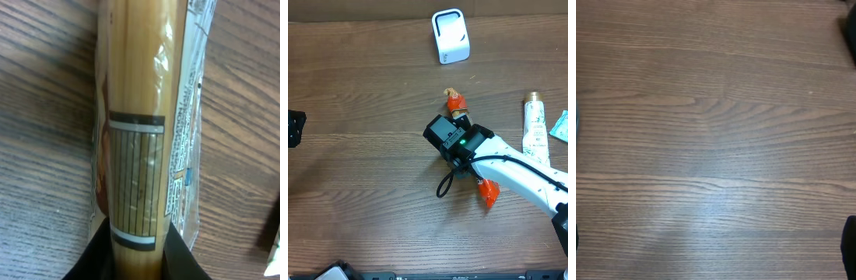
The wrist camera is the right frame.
Prompt: Let me know the depth of the spot at 707,52. Roughly is fine. Don't use digits.
Response: Forty-two centimetres

Prompt: Check whether the distance from the camera to the spot at 704,92 exceeds 22 centimetres. (Y/N)
Response: Y

Prompt: Which lies at a shorter distance from the camera: the spot at 784,45 or the spot at 582,89?
Response: The spot at 582,89

Prompt: 100 centimetres — is the spot at 658,53 closer than that to the camera? (Y/N)
Response: Y

Prompt: Give me the depth of the spot at 805,243. Roughly is fine. Don't use digits.
Response: Thirty-six centimetres

Prompt: How far does the camera sit from the spot at 752,89? Roughly is fine. Don't use digits.
Response: Forty-two centimetres

